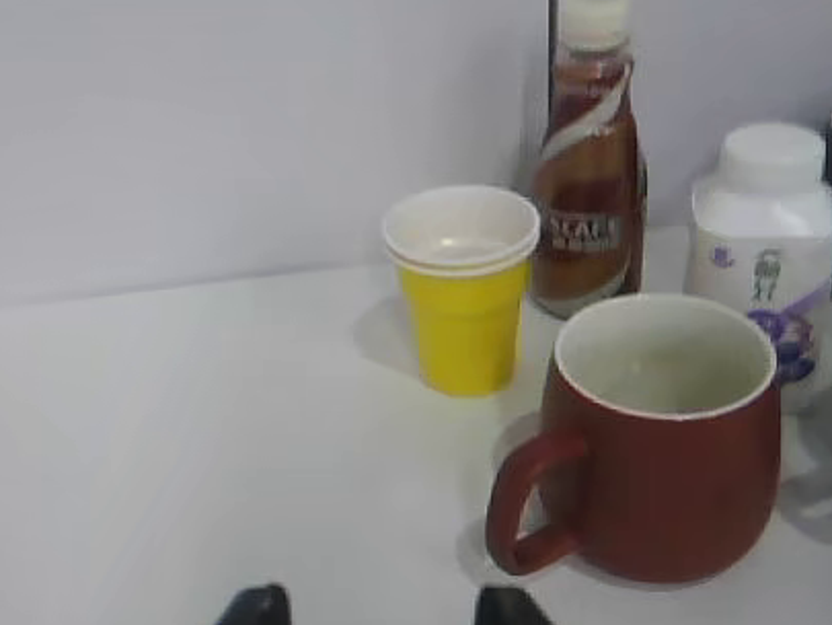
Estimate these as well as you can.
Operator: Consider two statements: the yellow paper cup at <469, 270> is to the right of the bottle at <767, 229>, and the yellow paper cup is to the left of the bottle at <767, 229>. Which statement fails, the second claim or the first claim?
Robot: the first claim
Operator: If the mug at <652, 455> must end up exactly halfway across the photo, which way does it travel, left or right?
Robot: left
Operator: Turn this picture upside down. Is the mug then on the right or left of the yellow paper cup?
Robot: left
